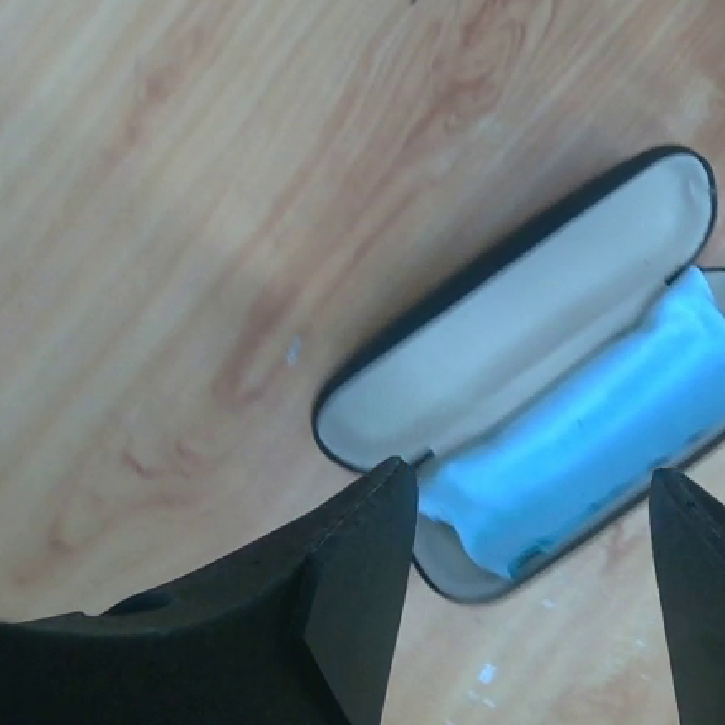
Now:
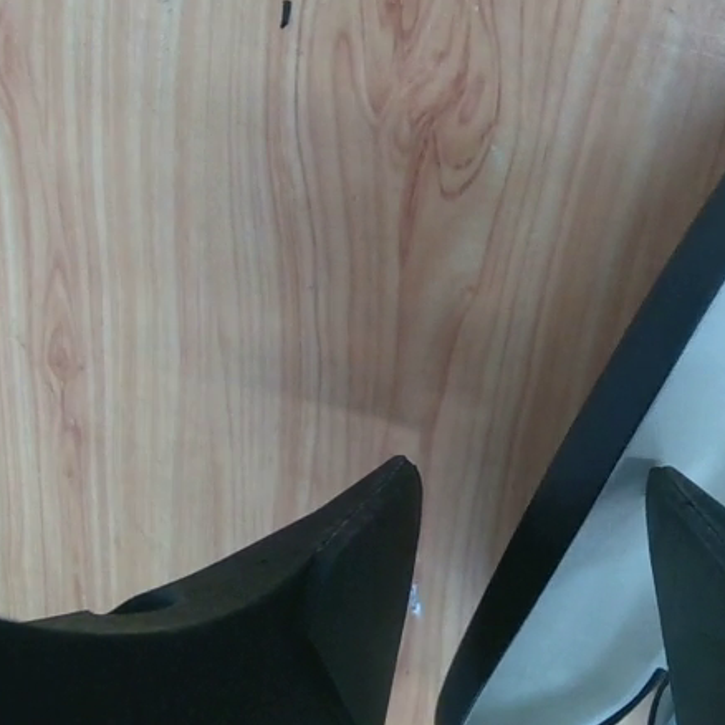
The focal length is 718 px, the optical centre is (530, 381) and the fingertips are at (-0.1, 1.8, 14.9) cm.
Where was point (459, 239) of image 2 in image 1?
[440, 153]
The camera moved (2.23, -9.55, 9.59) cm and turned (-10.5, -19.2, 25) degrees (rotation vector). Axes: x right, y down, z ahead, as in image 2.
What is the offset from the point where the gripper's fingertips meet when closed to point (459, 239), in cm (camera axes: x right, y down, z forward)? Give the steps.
Same point in image 1: (440, 153)
Lens distortion: small
With the camera's turn undone = (440, 153) rotated by (10.5, 19.2, -25) degrees = (553, 15)
Disparity in y = 15 − 239 = -224 px
Pixels from centre = 15 − 381 = -366 px
Depth = (focal length × move down − pixels from centre × move ahead) ÷ disparity = (718 × (-9.55) − (-366) × 9.59) ÷ (-224) = (-6856.9 − (-3509.94)) ÷ (-224) = -3346.96 ÷ (-224) = 14.9 cm
Right of the camera = (x − centre x) × depth ÷ focal length = (459 − 530) × 14.9 ÷ 718 = -1.5 cm
Down from the camera = (y − centre y) × depth ÷ focal length = (239 − 381) × 14.9 ÷ 718 = -2.9 cm
Offset = (right, down, depth) − fingertips = (-1.5, -2.9, 14.9) − (-0.1, 1.8, 14.9) = (-1.4, -4.7, 0.0) cm
Between the fingers? no
